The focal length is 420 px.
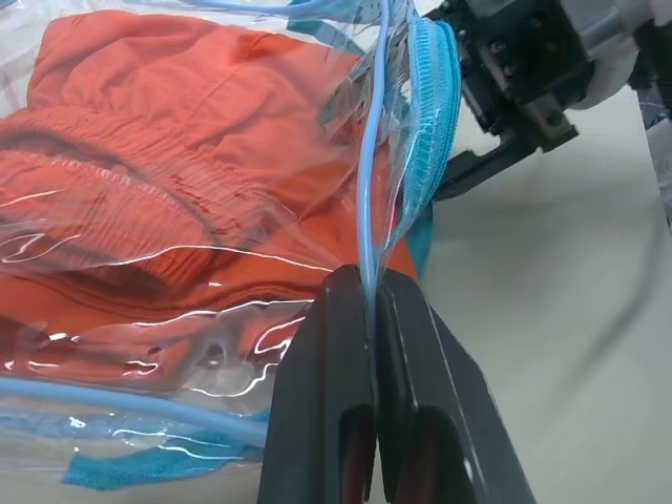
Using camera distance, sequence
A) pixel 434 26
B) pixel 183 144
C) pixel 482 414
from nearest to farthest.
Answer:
pixel 482 414 → pixel 434 26 → pixel 183 144

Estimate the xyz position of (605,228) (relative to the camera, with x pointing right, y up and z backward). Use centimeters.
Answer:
(14.9, 1.4, -22.7)

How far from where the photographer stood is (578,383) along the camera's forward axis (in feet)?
0.57

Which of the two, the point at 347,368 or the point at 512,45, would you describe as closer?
the point at 347,368

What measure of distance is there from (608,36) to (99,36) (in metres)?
0.23

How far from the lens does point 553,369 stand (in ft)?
0.58

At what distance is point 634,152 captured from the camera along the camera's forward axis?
0.892ft

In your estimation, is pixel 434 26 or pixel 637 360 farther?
pixel 637 360

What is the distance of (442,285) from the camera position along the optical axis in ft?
0.64

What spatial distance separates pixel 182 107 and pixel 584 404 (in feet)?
0.70

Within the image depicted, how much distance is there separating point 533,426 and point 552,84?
0.14 meters

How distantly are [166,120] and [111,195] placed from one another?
5.1cm

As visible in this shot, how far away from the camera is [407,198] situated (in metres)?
0.10

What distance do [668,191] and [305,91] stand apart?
23.0 cm

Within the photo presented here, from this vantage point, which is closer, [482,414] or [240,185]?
[482,414]

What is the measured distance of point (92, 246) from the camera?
13.4cm

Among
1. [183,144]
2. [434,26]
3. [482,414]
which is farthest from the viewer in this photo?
[183,144]

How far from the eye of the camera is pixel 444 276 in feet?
0.64

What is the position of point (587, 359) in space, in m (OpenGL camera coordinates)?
(0.111, -0.047, -0.181)

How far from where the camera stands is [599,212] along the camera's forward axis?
0.23 metres

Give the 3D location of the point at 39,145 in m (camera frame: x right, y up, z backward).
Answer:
(-0.119, 0.043, -0.163)

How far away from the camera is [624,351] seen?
0.609 ft

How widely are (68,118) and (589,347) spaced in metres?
0.25
